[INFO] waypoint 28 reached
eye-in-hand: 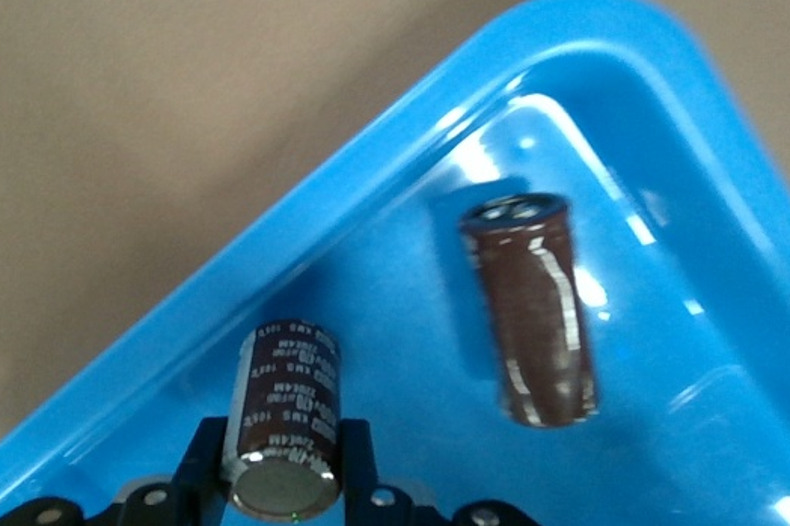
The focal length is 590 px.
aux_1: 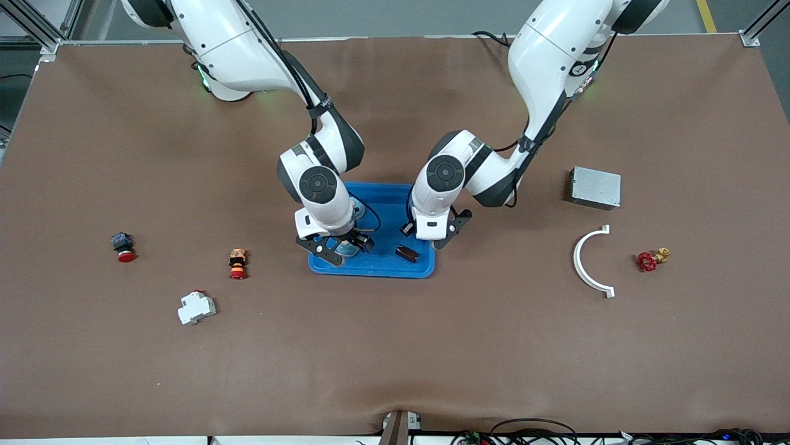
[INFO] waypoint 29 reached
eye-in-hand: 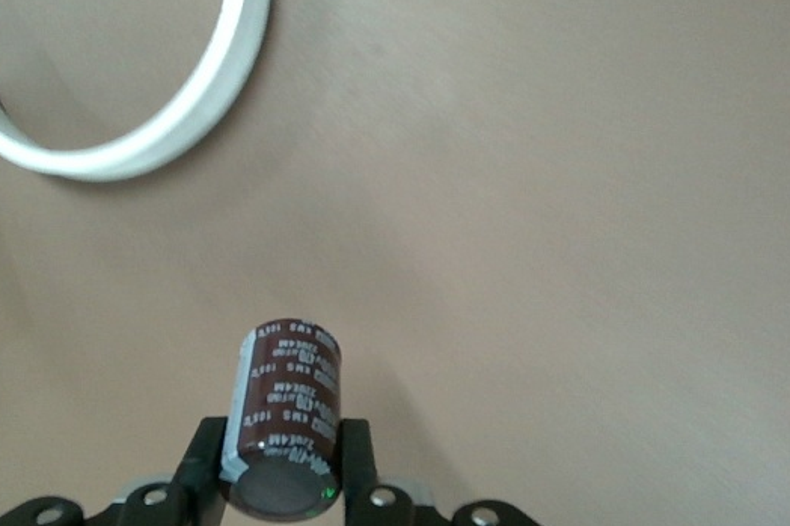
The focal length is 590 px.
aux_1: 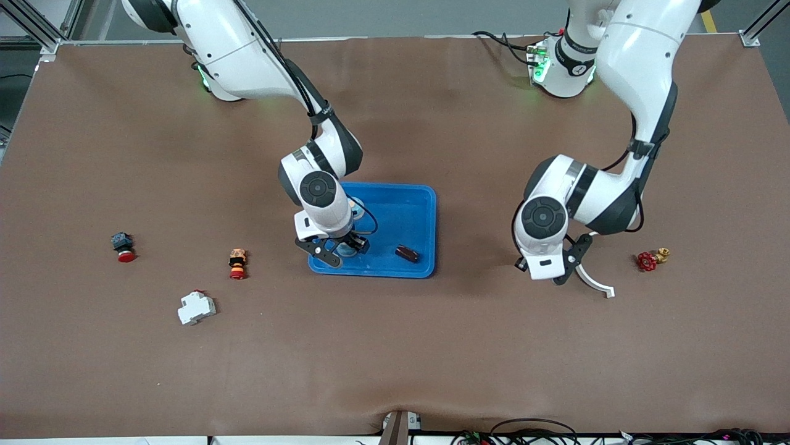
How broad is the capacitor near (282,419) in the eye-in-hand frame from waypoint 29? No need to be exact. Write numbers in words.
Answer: Three centimetres.
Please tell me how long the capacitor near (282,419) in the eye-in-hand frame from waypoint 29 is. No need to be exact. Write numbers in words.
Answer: Five centimetres.
